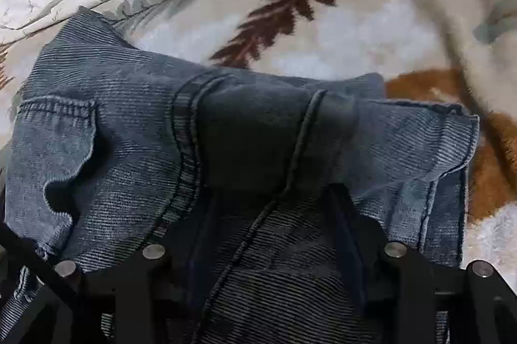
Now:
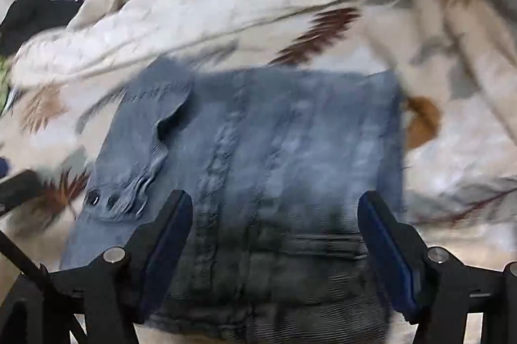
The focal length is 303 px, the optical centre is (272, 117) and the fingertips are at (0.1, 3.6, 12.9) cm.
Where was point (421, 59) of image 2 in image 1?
[491, 32]
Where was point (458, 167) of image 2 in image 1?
out of view
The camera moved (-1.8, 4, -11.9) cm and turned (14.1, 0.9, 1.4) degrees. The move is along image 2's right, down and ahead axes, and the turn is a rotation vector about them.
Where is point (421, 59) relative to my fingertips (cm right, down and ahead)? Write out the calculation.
In image 1: (491, 32)
Lens distortion: too large to triangulate
Estimated depth ≈ 27.5 cm
Right of the camera ≈ 15.1 cm
Down from the camera ≈ -5.8 cm
From the fingertips = (right, down, depth) - fingertips = (15.1, -5.8, 27.5) - (0.1, 3.6, 12.9) = (15.0, -9.4, 14.6) cm
Would the fingertips close on that exact spot? no
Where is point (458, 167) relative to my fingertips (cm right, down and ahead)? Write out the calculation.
In image 1: out of view, so can't triangulate
Estimated depth ≈ 19.1 cm
Right of the camera ≈ 13.8 cm
Down from the camera ≈ 3.8 cm
From the fingertips = (right, down, depth) - fingertips = (13.8, 3.8, 19.1) - (0.1, 3.6, 12.9) = (13.7, 0.2, 6.2) cm
Would the fingertips close on that exact spot? no
